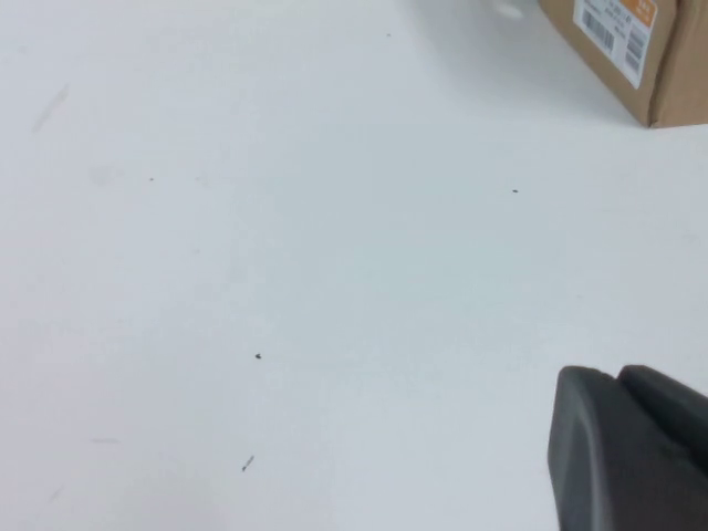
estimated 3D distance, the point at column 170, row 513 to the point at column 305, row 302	110 mm.
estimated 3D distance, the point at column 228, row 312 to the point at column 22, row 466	103 mm.
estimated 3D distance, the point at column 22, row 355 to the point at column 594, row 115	343 mm.
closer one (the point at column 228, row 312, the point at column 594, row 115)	The point at column 228, row 312.
